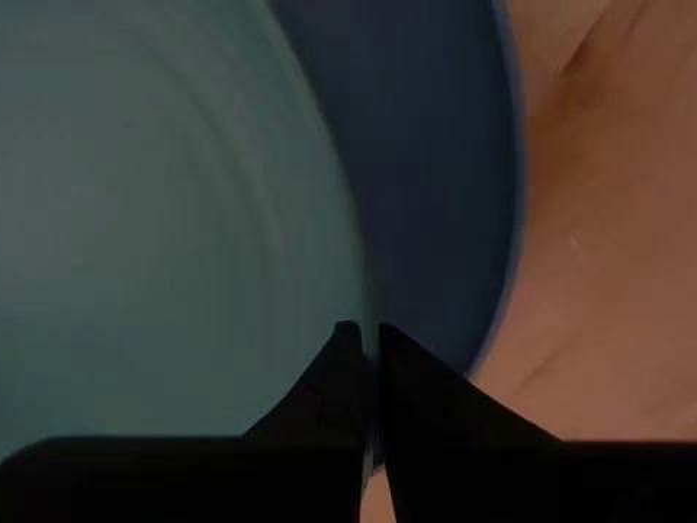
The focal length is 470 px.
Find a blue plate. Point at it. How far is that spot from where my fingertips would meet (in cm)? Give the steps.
Where the fingertips would meet: pixel (374, 347), depth ≈ 11.0 cm
Blue plate: pixel (443, 191), depth ≈ 13.5 cm
Forward = object depth − fingertip depth = 13.5 − 11.0 = 2.5 cm
Right of the fingertips ≈ 2.2 cm
Down from the fingertips ≈ -4.0 cm
Distance = √(forward² + right² + down²) = √(2.5² + 2.2² + (-4.0)²) = 5.2 cm
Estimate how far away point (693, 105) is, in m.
0.112
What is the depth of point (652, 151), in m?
0.118
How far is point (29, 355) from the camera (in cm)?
17.6
